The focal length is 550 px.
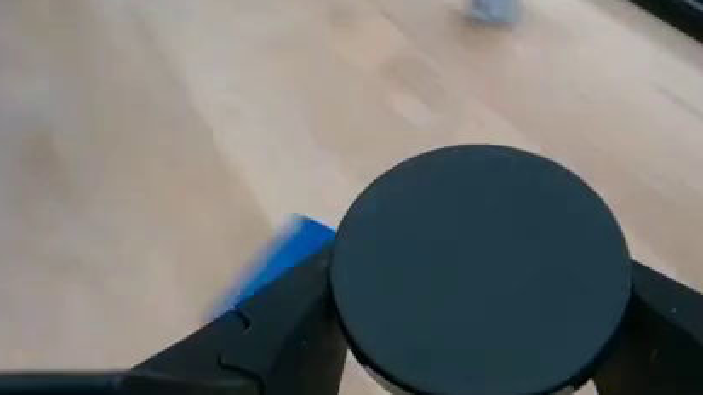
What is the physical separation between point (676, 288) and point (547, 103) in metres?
0.256

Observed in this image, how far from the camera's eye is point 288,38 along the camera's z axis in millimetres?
371

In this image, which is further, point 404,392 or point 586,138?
point 586,138

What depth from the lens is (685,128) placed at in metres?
0.294

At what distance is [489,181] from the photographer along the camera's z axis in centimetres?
9.2

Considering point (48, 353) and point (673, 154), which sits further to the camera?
point (673, 154)

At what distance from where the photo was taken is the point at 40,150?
317 mm

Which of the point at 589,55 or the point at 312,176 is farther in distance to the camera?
the point at 589,55

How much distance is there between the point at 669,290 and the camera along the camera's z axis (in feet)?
0.255

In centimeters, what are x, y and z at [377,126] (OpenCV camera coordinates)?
(1.5, -4.0, 31.2)

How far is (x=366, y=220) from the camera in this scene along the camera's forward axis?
0.091m

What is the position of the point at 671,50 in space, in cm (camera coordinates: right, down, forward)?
(21.1, -9.7, 33.9)

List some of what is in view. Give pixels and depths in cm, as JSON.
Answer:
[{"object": "small sand timer", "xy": [480, 305], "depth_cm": 8.1}]

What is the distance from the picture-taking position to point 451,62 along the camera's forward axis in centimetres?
34.4

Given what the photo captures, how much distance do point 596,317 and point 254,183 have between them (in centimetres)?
23.1

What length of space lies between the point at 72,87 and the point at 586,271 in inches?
13.67

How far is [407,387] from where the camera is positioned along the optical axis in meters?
0.077

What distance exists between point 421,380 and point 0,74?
15.00 inches
